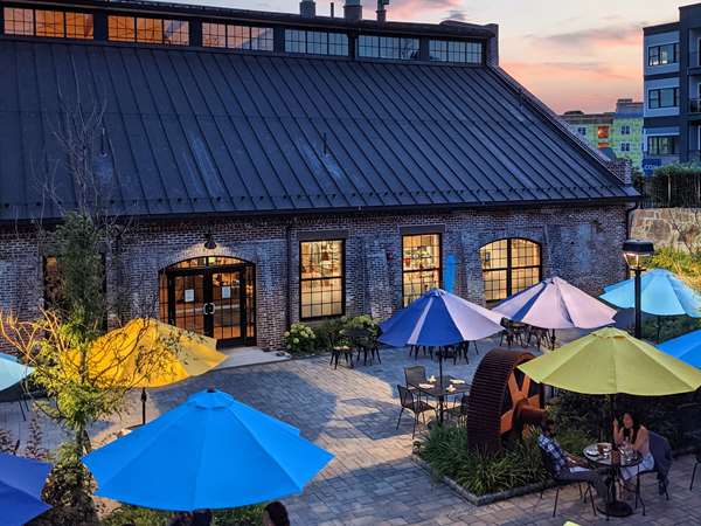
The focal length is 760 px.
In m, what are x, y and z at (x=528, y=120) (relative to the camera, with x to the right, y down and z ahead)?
(6.71, -5.34, 28.58)

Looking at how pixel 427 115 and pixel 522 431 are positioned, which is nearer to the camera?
pixel 522 431

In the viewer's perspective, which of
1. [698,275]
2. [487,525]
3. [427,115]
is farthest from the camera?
[427,115]

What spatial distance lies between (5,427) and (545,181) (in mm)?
17708

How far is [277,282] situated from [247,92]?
294 inches

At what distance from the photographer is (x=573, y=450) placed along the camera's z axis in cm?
1212

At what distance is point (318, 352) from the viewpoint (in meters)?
20.5

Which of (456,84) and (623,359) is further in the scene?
(456,84)

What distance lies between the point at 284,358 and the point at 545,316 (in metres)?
7.54

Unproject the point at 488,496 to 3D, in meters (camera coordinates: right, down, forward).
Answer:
(1.96, 3.31, 10.77)

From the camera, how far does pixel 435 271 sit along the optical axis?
2323 cm

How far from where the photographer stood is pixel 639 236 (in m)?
33.8

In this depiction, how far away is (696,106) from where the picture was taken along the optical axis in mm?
57594

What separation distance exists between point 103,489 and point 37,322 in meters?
4.12

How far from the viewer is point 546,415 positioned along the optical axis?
11.7 m

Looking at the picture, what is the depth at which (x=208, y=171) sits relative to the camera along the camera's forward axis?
20906mm

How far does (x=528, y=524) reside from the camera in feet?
33.1

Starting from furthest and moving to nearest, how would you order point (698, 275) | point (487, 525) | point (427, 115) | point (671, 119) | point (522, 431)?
point (671, 119) → point (427, 115) → point (698, 275) → point (522, 431) → point (487, 525)

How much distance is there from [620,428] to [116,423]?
9.35 metres

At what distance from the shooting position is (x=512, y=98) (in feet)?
97.8

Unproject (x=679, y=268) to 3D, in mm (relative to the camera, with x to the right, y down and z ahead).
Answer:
(9971, 159, 23016)

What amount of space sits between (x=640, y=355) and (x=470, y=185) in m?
14.1

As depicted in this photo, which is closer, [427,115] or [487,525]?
[487,525]
